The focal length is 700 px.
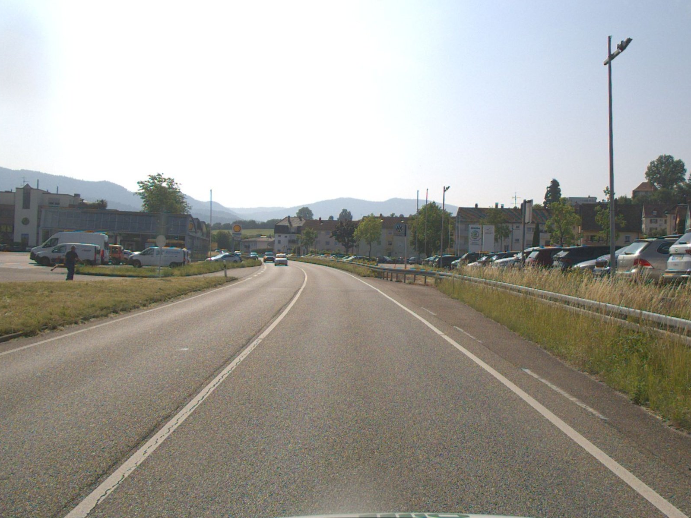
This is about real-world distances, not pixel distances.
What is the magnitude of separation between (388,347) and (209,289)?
21281mm

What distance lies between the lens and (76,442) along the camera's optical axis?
5.88 m

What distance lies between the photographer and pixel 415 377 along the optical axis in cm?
910

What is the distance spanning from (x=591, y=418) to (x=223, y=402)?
379cm

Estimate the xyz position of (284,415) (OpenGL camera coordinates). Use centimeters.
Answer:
(-59, -146, -689)

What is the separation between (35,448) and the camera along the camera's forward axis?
5776mm

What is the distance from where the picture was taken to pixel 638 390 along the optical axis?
7639 mm

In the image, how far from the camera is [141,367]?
989cm

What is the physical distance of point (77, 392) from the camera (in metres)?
8.05

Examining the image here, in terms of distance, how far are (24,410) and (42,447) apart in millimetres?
1630

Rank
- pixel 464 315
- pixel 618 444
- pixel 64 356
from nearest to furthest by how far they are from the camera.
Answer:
pixel 618 444 < pixel 64 356 < pixel 464 315

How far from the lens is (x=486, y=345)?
491 inches

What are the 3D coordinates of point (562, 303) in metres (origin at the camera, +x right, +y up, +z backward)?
(4.16, -0.81, -13.19)

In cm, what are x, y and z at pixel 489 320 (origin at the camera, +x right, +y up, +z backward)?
(378, -155, -1821)

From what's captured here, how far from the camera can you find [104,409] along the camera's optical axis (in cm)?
715

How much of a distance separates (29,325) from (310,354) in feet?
20.5

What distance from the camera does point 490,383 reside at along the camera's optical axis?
8.59 m

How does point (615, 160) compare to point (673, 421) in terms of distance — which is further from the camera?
point (615, 160)

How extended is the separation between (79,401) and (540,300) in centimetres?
970

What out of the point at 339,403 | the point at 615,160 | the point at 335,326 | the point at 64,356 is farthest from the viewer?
the point at 615,160

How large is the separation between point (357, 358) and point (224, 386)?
2785mm

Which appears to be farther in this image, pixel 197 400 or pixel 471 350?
pixel 471 350

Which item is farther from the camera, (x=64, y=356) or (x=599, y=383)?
(x=64, y=356)
